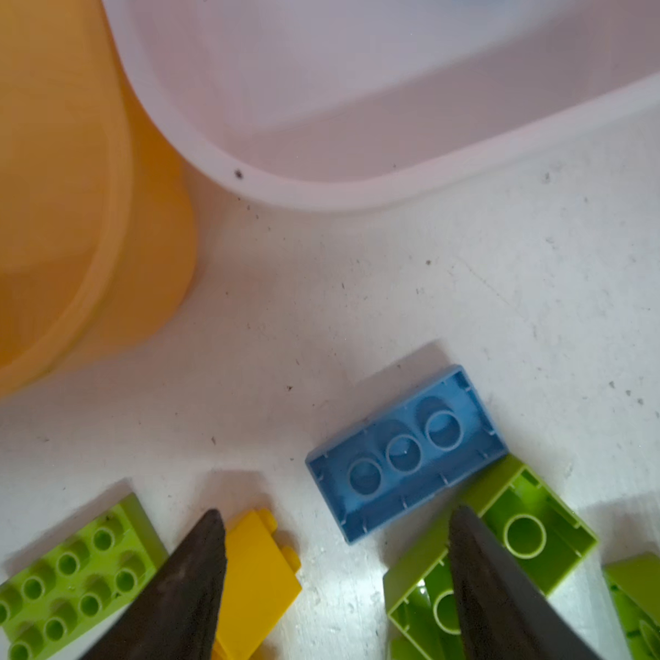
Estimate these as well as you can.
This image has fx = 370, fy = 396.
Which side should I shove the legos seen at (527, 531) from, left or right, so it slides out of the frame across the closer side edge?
left
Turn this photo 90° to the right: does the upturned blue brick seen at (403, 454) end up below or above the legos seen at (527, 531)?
above
